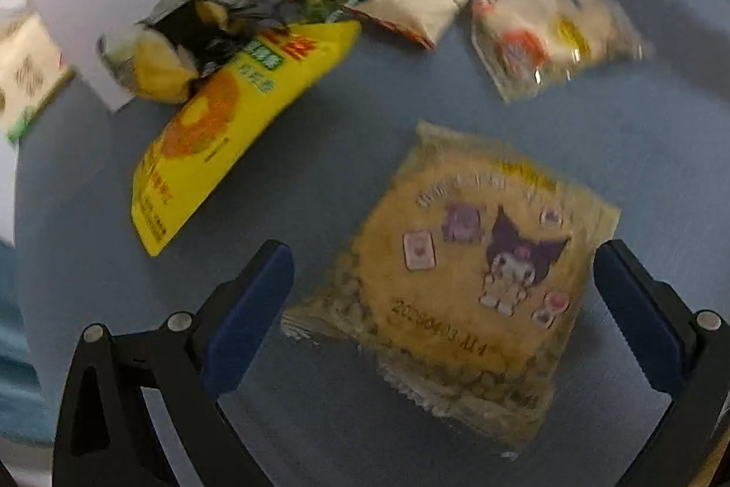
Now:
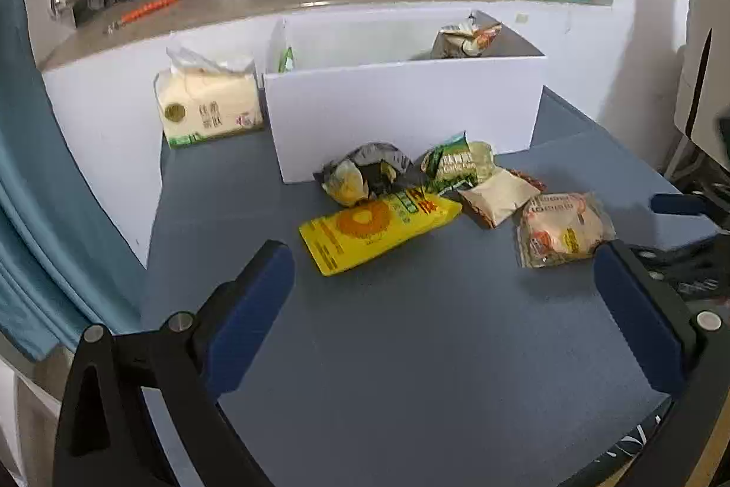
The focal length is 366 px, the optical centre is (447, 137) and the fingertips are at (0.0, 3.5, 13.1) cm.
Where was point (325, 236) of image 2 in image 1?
[149, 178]
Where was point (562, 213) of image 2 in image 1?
out of view
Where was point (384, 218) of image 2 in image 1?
[229, 99]
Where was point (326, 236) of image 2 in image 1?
[150, 178]
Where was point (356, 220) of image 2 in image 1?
[184, 123]
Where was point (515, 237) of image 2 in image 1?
[473, 53]
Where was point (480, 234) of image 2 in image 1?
[408, 64]
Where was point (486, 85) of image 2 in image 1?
out of view
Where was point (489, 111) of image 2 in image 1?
out of view
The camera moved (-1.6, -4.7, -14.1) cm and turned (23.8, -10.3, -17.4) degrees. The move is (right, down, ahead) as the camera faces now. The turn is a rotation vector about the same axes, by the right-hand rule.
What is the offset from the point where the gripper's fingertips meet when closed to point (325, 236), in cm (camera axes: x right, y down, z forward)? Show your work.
In image 1: (149, 178)
Lens distortion: too large to triangulate
Depth: about 26.9 cm
Right of the camera: about -9.6 cm
Down from the camera: about 7.8 cm
Offset = (right, down, depth) - fingertips = (-9.6, 7.8, 26.9) - (0.0, 3.5, 13.1) = (-9.6, 4.3, 13.8) cm
Is that point where the fingertips would close? no
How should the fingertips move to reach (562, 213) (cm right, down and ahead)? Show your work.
In image 1: out of view, so can't triangulate
Depth: about 31.8 cm
Right of the camera: about 10.5 cm
Down from the camera: about 7.0 cm
Offset = (right, down, depth) - fingertips = (10.5, 7.0, 31.8) - (0.0, 3.5, 13.1) = (10.5, 3.5, 18.7) cm
Is that point where the fingertips would close? no
